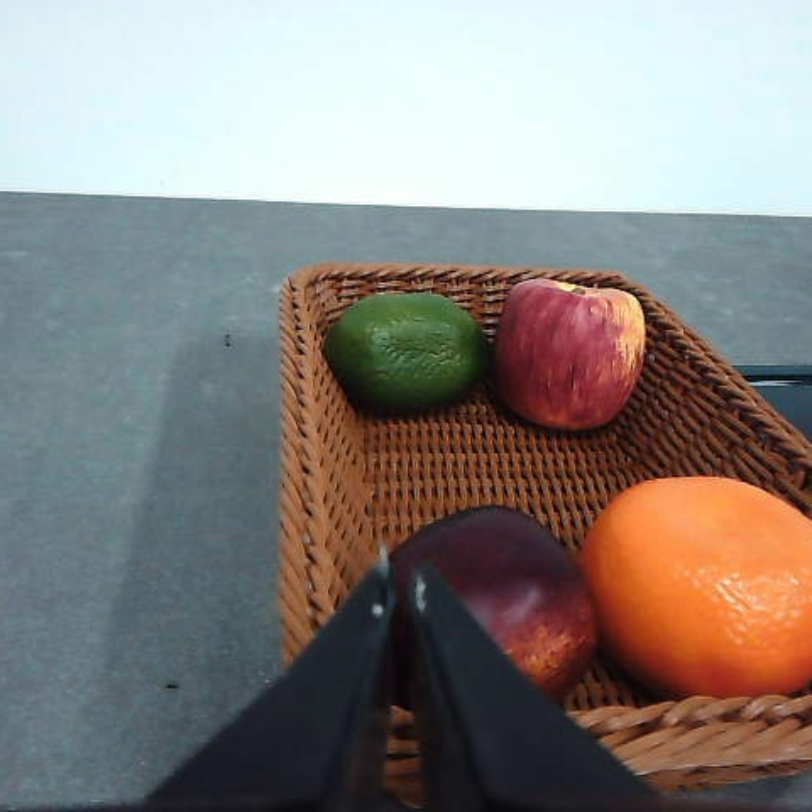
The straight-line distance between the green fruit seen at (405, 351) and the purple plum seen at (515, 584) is 17cm.
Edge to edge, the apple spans 7cm.
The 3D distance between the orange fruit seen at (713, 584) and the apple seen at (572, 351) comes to 15cm.
